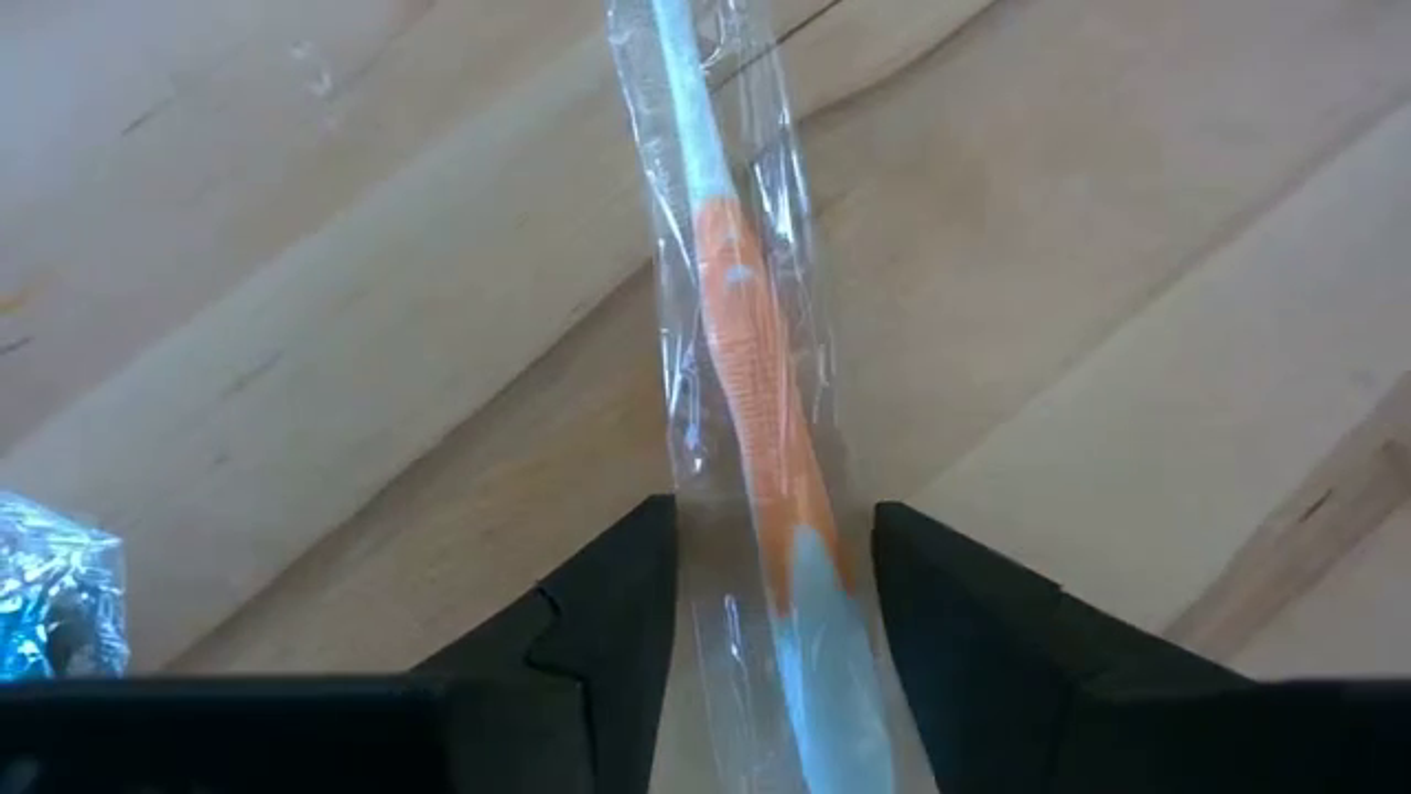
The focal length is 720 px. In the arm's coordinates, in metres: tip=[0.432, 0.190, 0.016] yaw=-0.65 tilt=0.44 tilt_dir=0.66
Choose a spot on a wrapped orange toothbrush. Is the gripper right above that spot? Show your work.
Wrapped orange toothbrush: at (746, 351)
Spot straight below the gripper: (777, 528)
Gap right in the image ≈ -0.007 m
Gap up in the image ≈ 0.025 m
Image right, in the arm's axes = (cos(yaw), sin(yaw)) = (cos(-0.65), sin(-0.65)) = (0.796, -0.605)
Image up, in the arm's axes = (-sin(yaw), cos(yaw)) = (0.605, 0.796)
Move = gap right * image right + gap up * image up = -0.007 * (0.796, -0.605) + 0.025 * (0.605, 0.796) = (0.010, 0.024) m
Target = tip + move = (0.432, 0.190) + (0.010, 0.024) = (0.442, 0.214) m
Distance to move = sqrt(0.010^2 + 0.024^2) = 0.026 m
Lined up (within 0.02 m)? 0.026 >= 0.02, so no
